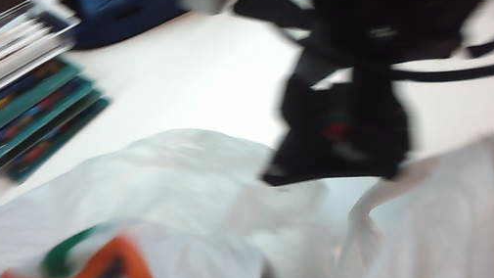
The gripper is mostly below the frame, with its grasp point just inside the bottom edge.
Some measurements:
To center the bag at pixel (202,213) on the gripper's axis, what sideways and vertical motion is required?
The gripper should go 1.6 centimeters to the left and 18.6 centimeters down.
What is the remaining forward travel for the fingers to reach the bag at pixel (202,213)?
Looks like 21.2 centimeters.
